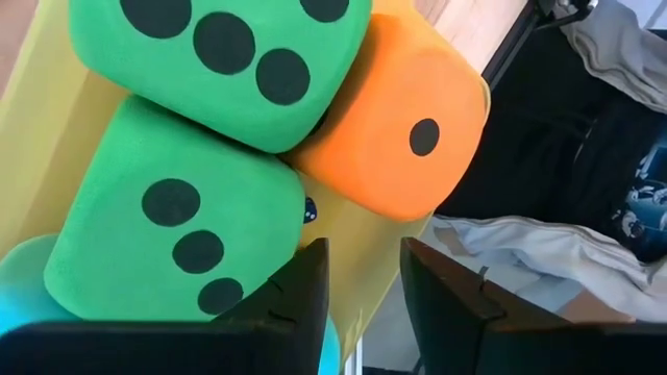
Query: Which of the orange die located at (401, 124) and the surface at (82, 302) is at the greater distance from the camera?
Result: The orange die located at (401, 124)
Query: Which of the surface at (40, 189) and the surface at (262, 43) is at the greater distance from the camera?
Result: The surface at (40, 189)
Query: Which of the surface at (459, 102) and the surface at (376, 342) is at the greater distance from the camera?
Result: The surface at (376, 342)
Query: Which of the surface at (602, 81) and the surface at (302, 90) is at the greater distance from the camera?
Result: The surface at (602, 81)
Query: I want to know how far the surface at (302, 90) is from the surface at (82, 302). A rough figure will do.
Result: 102 mm
